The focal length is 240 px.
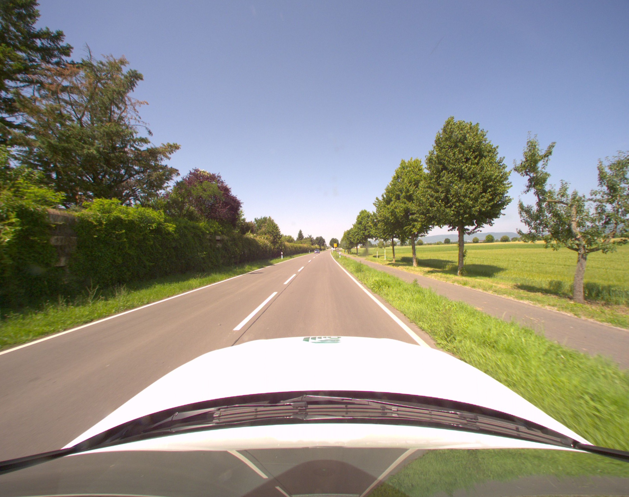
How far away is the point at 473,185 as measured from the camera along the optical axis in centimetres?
1484

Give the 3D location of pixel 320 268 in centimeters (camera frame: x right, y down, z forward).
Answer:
(10, 169, 1918)

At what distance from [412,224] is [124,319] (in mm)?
22955

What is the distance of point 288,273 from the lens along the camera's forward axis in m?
15.3

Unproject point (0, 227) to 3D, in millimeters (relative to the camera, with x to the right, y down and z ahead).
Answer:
(-7496, -468, 5539)

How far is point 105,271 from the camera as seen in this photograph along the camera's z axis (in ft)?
26.4

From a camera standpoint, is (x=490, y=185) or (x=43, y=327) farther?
(x=490, y=185)

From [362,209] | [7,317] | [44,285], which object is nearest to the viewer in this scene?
[7,317]

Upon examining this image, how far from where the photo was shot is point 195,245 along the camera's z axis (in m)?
14.2

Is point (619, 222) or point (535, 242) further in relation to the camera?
point (535, 242)

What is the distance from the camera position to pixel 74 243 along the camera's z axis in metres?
7.33

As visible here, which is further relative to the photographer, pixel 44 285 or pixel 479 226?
pixel 479 226

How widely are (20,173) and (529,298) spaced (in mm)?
18594

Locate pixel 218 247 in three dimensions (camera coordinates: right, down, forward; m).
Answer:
(-7.35, 0.03, 17.20)

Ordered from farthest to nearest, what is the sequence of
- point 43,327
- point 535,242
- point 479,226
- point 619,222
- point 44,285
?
point 479,226 > point 535,242 > point 619,222 > point 44,285 > point 43,327

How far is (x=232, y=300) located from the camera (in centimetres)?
727

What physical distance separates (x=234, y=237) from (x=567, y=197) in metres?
20.3

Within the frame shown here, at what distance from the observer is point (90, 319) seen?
5.31 metres

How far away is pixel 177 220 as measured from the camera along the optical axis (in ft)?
42.3

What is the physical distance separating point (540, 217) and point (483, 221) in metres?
5.06

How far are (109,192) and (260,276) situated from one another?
7974 millimetres

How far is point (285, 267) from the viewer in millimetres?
20518

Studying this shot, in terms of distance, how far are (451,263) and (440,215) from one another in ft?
43.2
